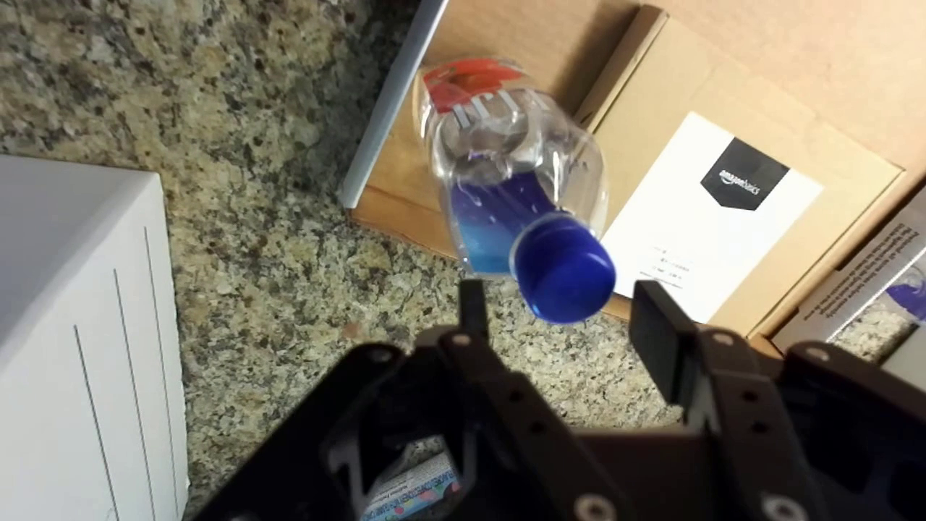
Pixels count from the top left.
Prompt: Could you estimate the x, y, z coordinates of the white label relative to the camera? I'd like them in centimeters, and the axes are x right, y up, z backward.
Response: 16.3, 4.0, -34.3

Prompt: Write the position of the bottle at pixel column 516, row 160 relative to the camera as x, y, z, in centimeters, using the axes x right, y up, z backward.
Response: 1.9, 3.9, -20.6

